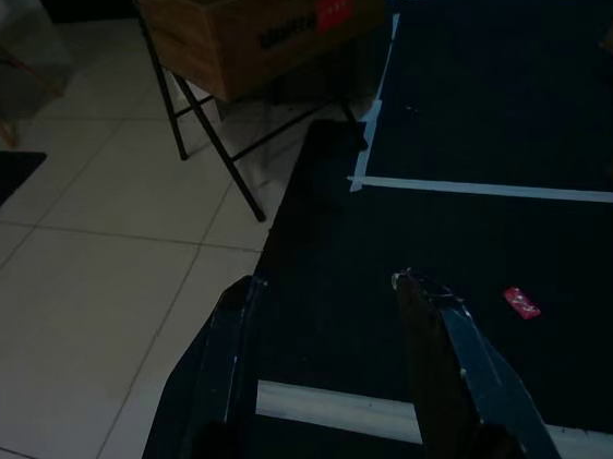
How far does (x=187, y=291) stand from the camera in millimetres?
1026

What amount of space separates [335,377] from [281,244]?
0.351 meters

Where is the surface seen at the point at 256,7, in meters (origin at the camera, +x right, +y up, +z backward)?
(-0.084, 0.380, -0.769)

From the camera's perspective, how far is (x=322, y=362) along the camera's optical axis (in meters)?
0.848

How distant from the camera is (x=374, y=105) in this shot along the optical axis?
140.0 cm

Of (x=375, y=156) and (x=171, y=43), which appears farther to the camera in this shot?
(x=375, y=156)

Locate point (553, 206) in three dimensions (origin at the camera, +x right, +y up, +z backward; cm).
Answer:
(55.6, 5.2, -101.9)

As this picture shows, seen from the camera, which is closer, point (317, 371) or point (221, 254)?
point (317, 371)

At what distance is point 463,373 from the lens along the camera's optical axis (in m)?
0.072

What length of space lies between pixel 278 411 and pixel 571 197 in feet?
2.615

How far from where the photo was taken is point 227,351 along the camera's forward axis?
0.247ft

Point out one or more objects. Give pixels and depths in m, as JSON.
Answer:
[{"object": "wrapper", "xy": [521, 303], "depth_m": 0.868}]

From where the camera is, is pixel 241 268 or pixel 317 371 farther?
pixel 241 268

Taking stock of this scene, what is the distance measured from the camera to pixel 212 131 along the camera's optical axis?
1036 mm

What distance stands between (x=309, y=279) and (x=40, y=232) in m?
0.785

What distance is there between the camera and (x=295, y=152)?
1.306 metres

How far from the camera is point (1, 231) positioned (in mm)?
1253

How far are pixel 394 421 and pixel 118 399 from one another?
1.743 ft
